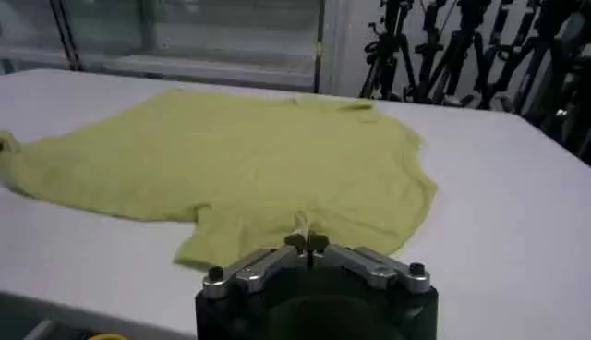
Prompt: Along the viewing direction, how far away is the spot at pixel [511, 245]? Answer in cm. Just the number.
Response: 33.0

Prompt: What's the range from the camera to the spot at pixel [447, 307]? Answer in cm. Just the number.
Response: 25.4

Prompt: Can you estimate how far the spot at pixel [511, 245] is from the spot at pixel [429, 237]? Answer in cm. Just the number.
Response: 9.1

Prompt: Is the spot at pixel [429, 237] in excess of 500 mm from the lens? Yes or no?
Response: No

